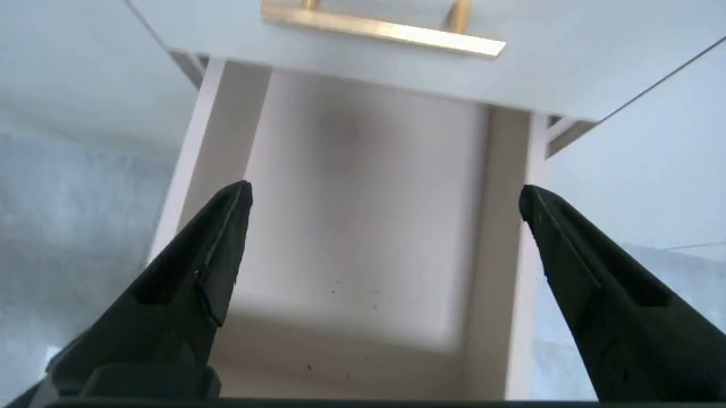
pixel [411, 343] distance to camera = 45.9 centimeters
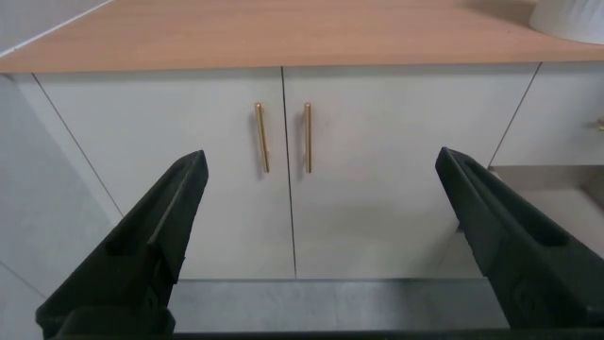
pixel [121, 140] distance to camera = 57.5 centimeters
